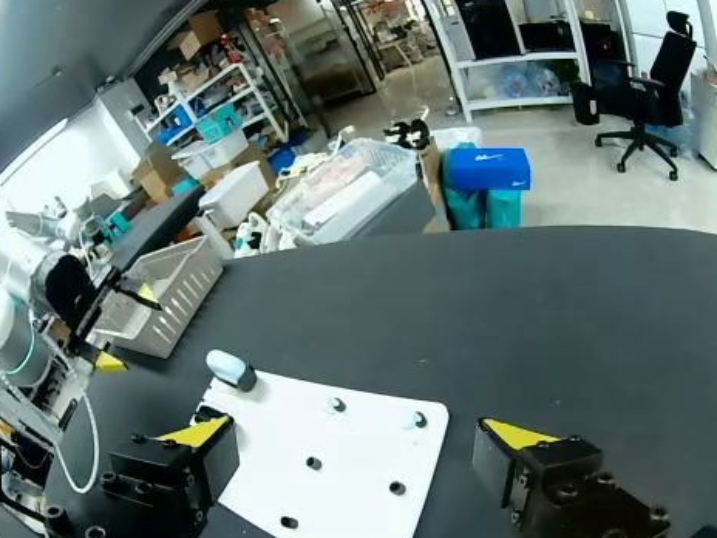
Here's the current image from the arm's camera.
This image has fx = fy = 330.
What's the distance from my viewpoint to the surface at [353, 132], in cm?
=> 137.1 centimeters
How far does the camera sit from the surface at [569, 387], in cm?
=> 21.9 centimeters
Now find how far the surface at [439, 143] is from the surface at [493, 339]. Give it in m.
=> 1.353 meters
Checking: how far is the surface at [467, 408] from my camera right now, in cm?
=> 24.6 centimeters
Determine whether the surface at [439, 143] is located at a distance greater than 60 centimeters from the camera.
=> Yes
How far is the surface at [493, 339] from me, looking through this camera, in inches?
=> 11.3 inches
